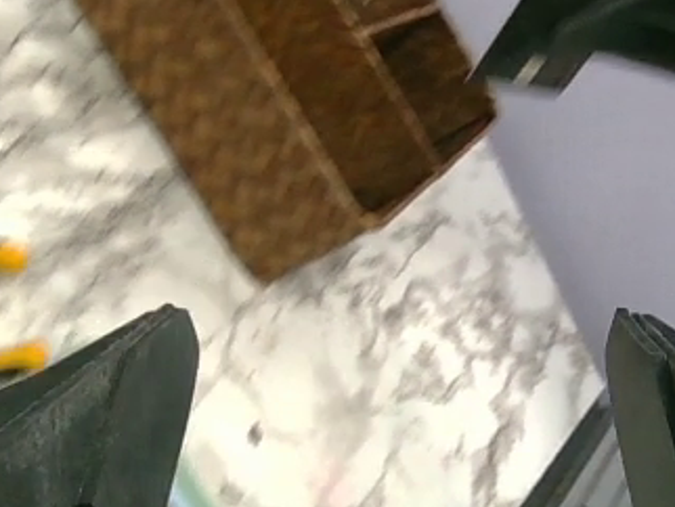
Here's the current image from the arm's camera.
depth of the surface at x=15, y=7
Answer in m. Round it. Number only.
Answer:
0.39
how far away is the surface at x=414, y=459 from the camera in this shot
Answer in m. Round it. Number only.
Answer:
0.49
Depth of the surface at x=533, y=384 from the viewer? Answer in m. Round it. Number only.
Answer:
0.65
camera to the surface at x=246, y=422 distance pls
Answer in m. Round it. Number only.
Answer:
0.40
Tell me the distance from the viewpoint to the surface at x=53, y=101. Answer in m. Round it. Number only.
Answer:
0.39
